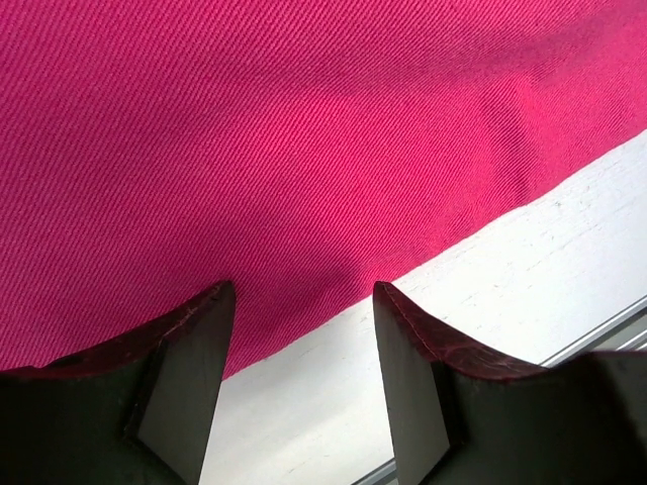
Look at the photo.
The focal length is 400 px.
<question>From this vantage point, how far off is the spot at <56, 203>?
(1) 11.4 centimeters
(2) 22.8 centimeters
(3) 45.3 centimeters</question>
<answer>1</answer>
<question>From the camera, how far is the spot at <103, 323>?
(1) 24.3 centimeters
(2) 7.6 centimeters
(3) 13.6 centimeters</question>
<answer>3</answer>
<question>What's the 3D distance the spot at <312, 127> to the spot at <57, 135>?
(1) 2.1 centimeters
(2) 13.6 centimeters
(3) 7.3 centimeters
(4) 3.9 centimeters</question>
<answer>3</answer>
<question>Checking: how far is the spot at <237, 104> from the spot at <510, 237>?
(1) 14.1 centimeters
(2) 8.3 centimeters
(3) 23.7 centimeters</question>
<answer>1</answer>
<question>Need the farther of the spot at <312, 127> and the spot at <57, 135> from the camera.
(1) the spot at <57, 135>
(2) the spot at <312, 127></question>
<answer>2</answer>
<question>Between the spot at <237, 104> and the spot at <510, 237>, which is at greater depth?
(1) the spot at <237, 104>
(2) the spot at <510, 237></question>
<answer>2</answer>
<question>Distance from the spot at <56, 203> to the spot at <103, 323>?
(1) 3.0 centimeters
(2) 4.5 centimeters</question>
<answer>2</answer>
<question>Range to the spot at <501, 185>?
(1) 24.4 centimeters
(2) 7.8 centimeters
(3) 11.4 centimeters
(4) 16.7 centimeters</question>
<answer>4</answer>
